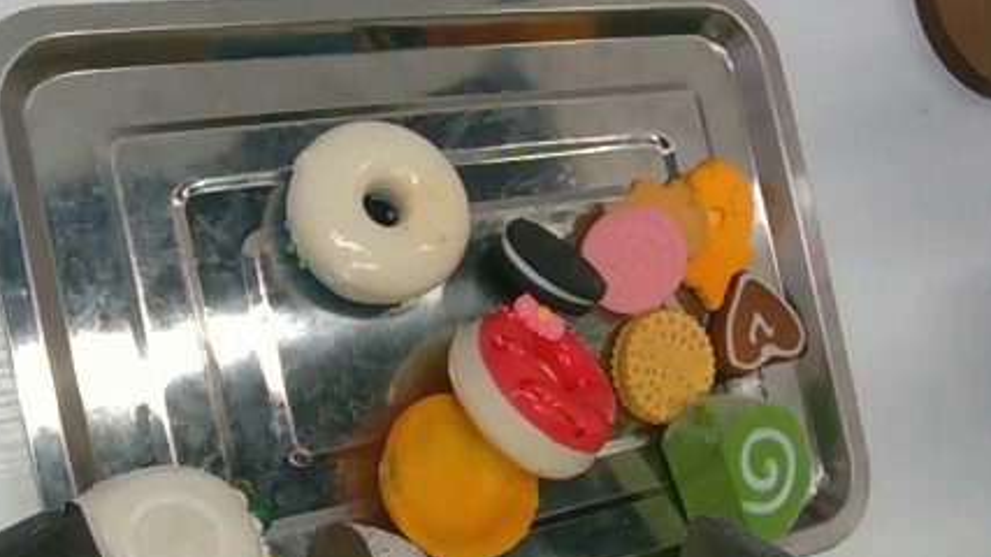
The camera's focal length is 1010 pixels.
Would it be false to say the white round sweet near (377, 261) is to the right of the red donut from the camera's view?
yes

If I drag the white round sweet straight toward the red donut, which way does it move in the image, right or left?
right

